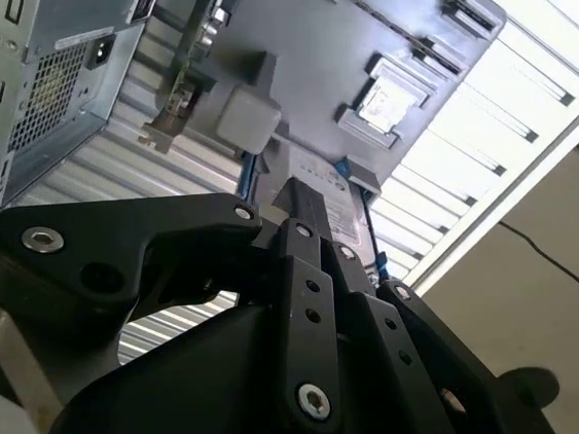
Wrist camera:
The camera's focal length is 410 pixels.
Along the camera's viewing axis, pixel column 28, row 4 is 16.0 centimeters out.
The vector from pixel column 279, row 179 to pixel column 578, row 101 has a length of 27.6 centimeters.
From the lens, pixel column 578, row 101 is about 35.1 centimeters away.
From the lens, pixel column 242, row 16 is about 30.9 centimeters away.
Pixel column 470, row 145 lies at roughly 37.3 centimeters from the camera.
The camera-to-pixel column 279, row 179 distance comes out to 29.1 centimeters.
